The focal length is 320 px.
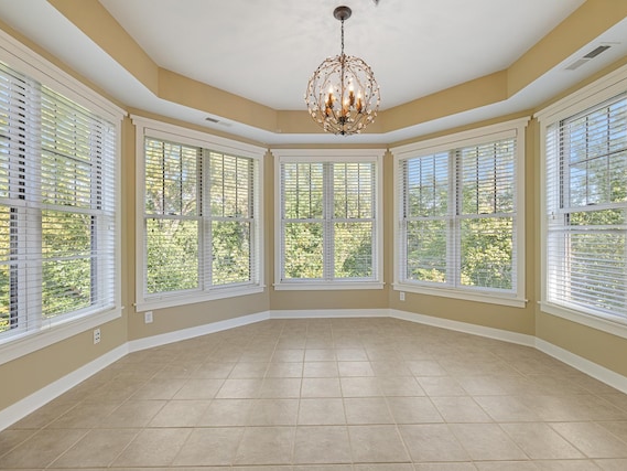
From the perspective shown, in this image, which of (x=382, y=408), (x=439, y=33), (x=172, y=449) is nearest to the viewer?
(x=172, y=449)

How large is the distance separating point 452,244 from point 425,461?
9.88 feet

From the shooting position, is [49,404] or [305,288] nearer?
[49,404]

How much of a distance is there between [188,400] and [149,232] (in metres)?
2.04

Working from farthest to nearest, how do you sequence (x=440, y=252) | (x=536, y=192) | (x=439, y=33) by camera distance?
(x=440, y=252) > (x=536, y=192) > (x=439, y=33)

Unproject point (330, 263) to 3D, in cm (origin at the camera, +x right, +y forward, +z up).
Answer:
(26, 491, -42)

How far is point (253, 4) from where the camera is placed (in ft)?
8.00

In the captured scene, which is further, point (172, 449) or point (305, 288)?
point (305, 288)

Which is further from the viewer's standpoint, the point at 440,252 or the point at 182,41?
the point at 440,252

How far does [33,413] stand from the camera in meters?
2.36

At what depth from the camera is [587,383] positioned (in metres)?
2.62

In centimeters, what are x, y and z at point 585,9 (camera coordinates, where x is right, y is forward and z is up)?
(202, 232, 167)

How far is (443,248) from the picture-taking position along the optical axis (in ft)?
14.3

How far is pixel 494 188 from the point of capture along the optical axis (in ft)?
12.8

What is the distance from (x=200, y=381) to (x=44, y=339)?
1.20 meters

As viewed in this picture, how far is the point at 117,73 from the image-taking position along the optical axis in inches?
113

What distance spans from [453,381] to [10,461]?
3001mm

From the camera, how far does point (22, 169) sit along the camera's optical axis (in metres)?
2.44

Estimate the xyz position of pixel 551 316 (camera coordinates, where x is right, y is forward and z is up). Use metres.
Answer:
(2.49, 3.29, -0.84)

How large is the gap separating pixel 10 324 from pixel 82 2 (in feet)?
7.43

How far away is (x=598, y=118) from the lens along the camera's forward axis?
280cm

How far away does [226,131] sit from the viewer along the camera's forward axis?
4.35 m

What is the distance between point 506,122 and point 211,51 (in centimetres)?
332
